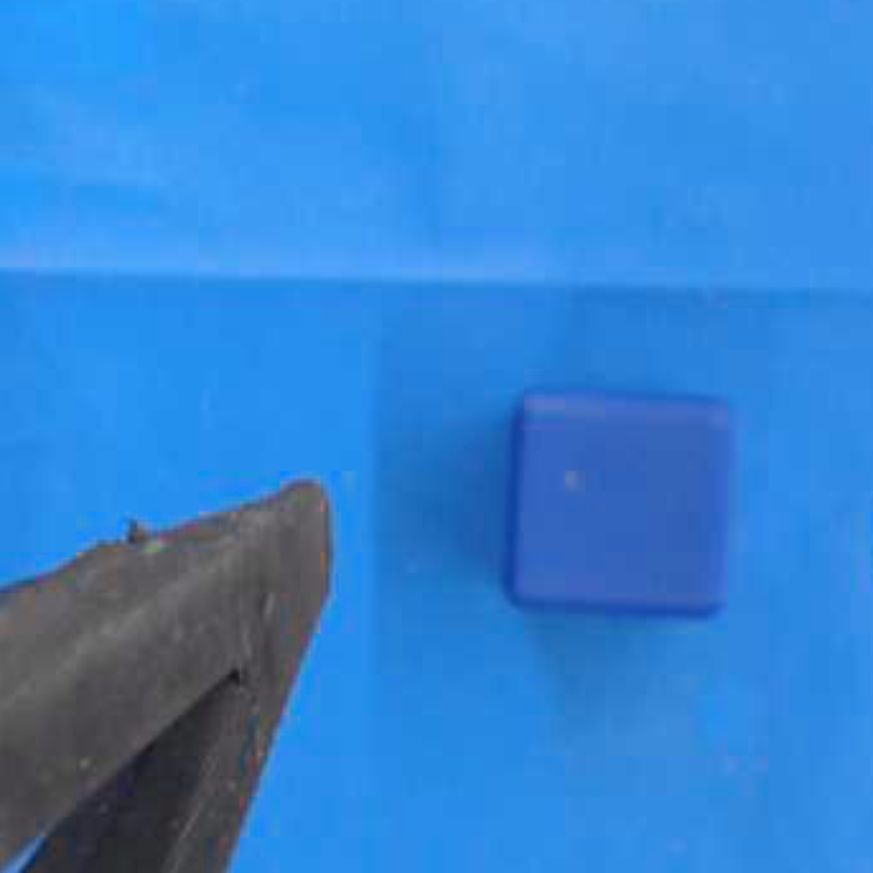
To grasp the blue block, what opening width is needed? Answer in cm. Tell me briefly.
About 4.0 centimeters across.
